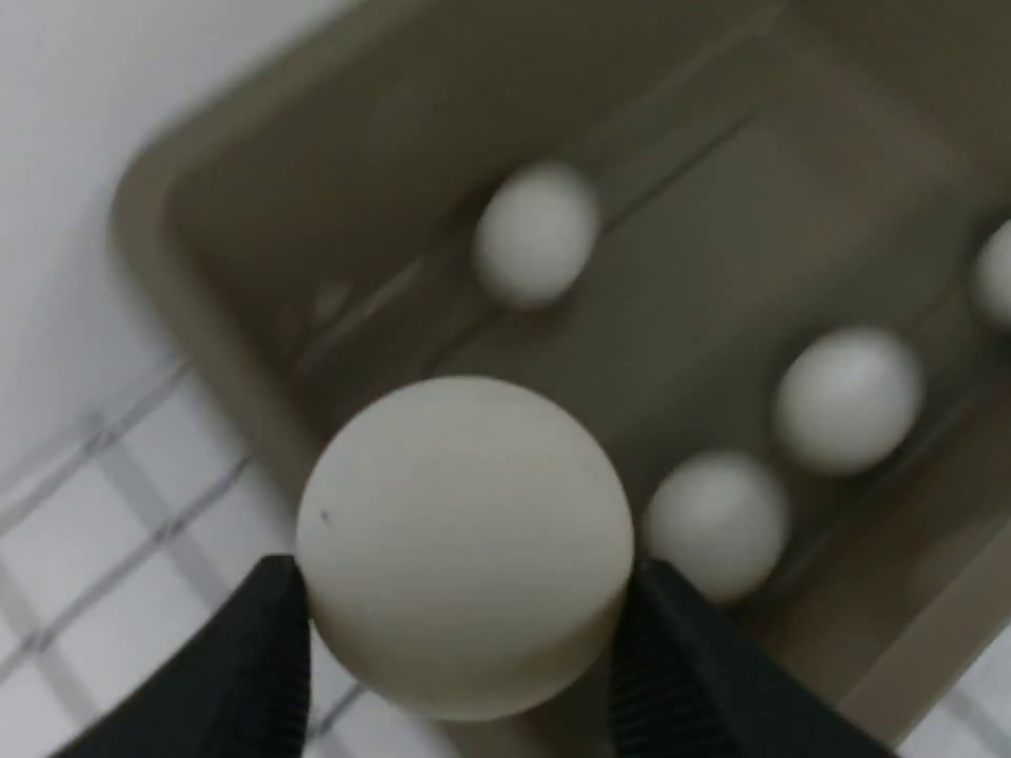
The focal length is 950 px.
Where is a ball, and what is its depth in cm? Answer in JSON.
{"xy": [468, 533], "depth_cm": 10.6}
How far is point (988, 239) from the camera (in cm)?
33.9
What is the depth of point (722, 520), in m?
0.273
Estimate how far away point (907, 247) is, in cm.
34.6
